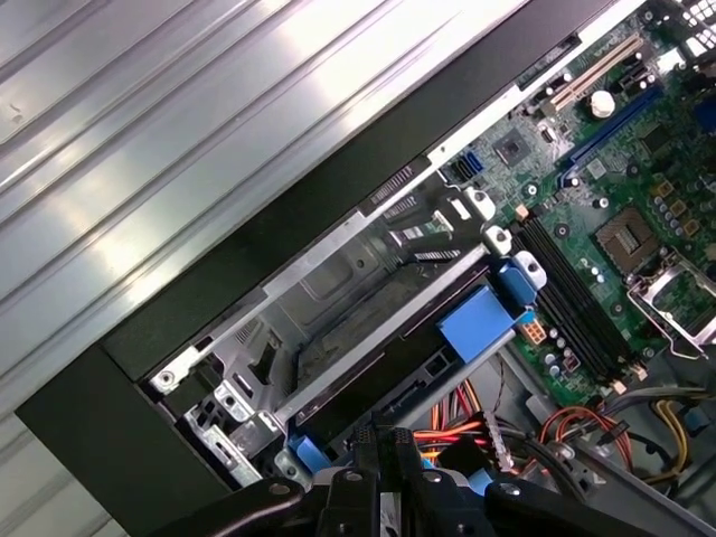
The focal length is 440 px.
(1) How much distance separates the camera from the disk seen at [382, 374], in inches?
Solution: 7.0 inches
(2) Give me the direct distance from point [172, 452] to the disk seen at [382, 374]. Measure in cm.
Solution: 8.0 centimetres
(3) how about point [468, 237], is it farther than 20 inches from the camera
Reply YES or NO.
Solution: NO
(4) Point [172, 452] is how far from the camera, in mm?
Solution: 148 millimetres
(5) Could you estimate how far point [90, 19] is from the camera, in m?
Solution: 0.302 metres
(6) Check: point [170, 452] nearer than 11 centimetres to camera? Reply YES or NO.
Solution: NO
